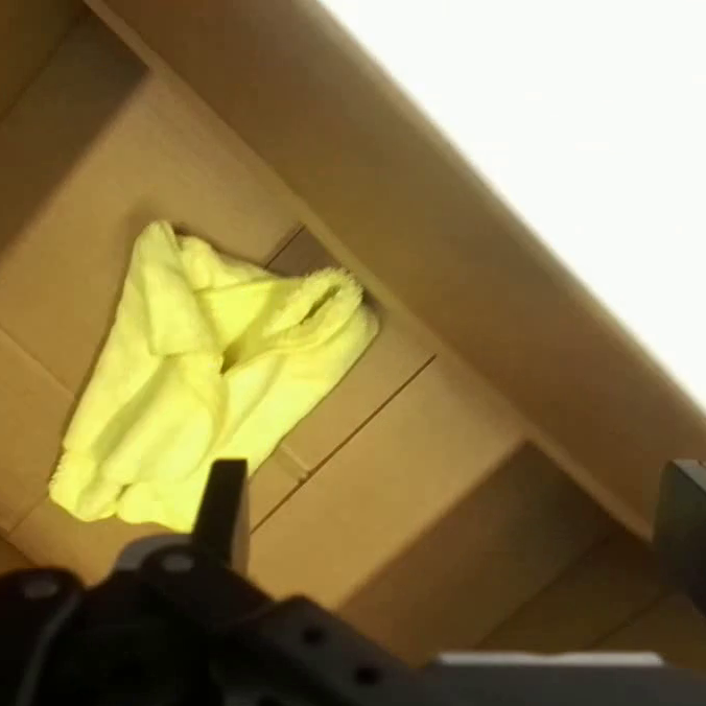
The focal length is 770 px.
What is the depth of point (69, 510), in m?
0.483
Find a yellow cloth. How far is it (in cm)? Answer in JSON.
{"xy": [236, 343], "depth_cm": 42.6}
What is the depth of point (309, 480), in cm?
49.0
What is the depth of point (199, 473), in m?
0.455
